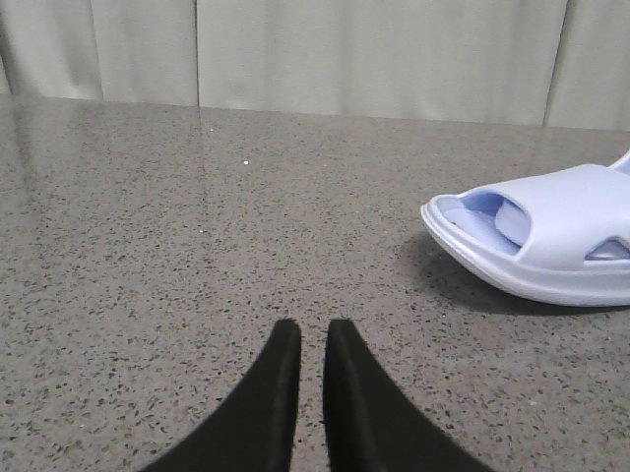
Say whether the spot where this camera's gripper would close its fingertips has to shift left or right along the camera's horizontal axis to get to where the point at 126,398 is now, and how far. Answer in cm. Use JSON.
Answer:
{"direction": "left", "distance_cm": 7.5}

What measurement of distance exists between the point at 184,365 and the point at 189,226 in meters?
0.130

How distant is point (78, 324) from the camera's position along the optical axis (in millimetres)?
233

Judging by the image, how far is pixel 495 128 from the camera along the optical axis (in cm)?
59.1

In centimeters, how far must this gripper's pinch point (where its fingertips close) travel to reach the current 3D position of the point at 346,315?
13.5

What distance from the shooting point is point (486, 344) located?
23.5 centimetres

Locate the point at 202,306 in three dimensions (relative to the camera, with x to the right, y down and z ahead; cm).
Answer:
(-5.8, 4.6, 25.0)

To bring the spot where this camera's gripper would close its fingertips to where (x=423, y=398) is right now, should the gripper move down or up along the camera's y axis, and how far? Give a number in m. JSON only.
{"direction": "down", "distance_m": 0.043}

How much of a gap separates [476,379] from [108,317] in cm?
17.5

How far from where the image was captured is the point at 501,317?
254 mm

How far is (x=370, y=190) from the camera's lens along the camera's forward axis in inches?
15.74

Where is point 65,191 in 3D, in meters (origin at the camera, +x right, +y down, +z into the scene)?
(-0.187, -0.019, 0.367)

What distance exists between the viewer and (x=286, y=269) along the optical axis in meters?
0.284

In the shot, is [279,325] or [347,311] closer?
[279,325]

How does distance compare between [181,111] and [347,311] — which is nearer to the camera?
[347,311]

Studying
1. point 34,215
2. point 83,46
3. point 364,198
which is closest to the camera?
point 34,215

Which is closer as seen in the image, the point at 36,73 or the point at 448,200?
the point at 448,200

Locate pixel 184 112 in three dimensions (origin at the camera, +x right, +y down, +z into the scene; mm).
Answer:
(-157, -125, 584)

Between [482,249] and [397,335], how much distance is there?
0.061m

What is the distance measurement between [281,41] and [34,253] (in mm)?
386

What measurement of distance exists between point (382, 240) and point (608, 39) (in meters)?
0.443

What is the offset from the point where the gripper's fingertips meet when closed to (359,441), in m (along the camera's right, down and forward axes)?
(0.007, -0.001, -0.048)

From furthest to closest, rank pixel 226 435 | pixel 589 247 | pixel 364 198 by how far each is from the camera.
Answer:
1. pixel 364 198
2. pixel 589 247
3. pixel 226 435

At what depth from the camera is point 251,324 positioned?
238mm

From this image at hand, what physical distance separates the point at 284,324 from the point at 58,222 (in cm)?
27.0

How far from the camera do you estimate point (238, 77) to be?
591mm

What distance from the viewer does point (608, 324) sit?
25.4 cm
